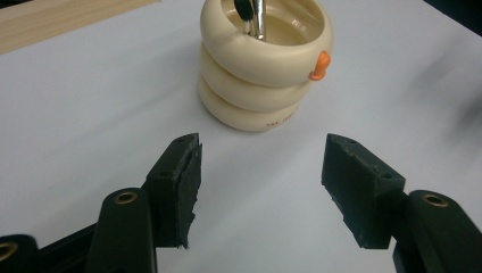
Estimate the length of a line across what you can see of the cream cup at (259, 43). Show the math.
Actual span ≈ 9.1 cm
Endpoints: (204, 43), (332, 43)
Span in pixels = 332 - 204 = 128 px
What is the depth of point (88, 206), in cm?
18.5
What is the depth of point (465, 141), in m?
0.29
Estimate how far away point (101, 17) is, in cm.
30.9
